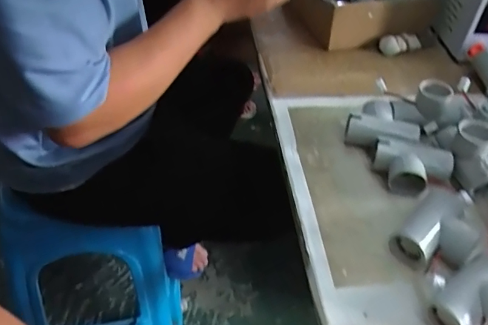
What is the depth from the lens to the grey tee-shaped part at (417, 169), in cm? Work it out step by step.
Opposite edges: (372, 166), (453, 166)
Actual size across the line of sight: about 8.3 cm
Size in the image = 453 - 372 = 81 px
Focal length: about 450 px
Depth = focal length * actual size / size in the image = 450 * 8.3 / 81 = 46.1 cm
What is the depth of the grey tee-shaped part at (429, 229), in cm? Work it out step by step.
Opposite edges: (391, 237), (479, 236)
Actual size across the line of sight: about 7.8 cm
Size in the image = sqrt((479 - 391)^2 + (237 - 236)^2) = 88 px
Depth = focal length * actual size / size in the image = 450 * 7.8 / 88 = 39.9 cm
